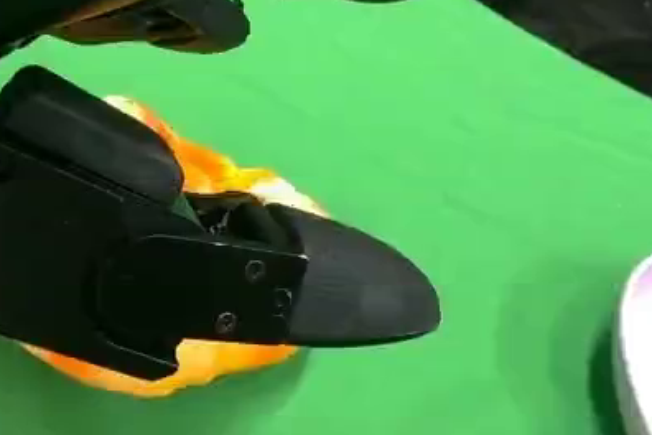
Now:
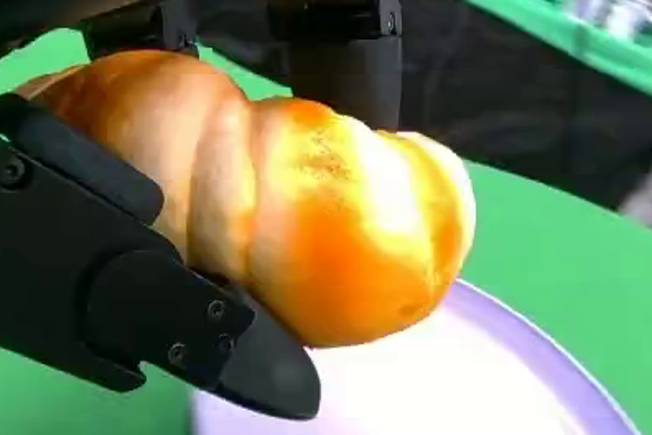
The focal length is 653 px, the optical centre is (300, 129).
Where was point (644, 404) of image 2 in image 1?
out of view
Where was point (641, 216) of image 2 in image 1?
out of view
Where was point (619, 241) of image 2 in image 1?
out of view
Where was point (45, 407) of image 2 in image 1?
[457, 371]
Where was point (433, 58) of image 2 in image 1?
out of view
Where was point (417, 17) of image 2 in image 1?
out of view
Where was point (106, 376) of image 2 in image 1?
on the gripper
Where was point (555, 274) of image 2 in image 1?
out of view
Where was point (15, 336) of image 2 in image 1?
on the gripper
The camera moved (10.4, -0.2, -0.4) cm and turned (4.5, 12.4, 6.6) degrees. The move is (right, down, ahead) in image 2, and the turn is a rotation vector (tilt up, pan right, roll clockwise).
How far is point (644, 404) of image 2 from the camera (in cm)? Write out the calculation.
In image 1: out of view, so can't triangulate
Depth by eye: about 34.1 cm
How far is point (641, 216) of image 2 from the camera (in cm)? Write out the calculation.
In image 1: out of view, so can't triangulate
Depth by eye: about 103.6 cm
